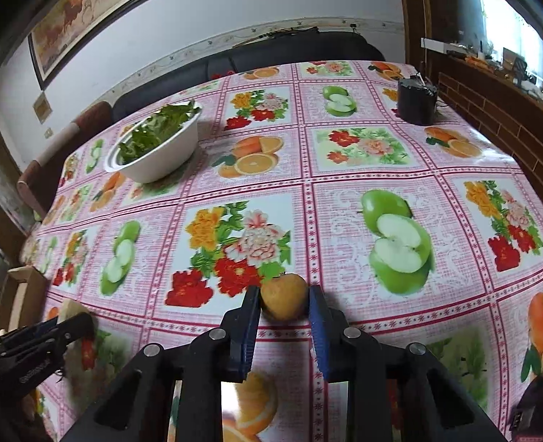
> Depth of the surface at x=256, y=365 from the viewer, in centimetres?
10.5 centimetres
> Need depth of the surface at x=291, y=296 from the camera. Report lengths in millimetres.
109 millimetres
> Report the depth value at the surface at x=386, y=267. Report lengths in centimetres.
12.5 centimetres
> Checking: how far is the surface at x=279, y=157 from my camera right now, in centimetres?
22.4 centimetres
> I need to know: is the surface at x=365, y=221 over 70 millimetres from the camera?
yes
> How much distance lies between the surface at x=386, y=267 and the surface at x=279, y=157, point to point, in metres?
0.152 metres
